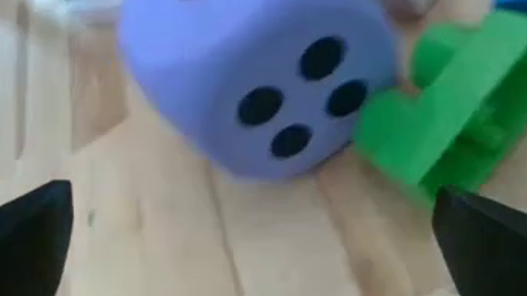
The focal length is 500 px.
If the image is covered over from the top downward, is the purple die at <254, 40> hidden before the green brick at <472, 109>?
yes
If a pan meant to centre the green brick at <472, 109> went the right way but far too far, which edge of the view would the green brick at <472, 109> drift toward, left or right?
left
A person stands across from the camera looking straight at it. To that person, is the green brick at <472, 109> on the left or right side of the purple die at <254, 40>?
left
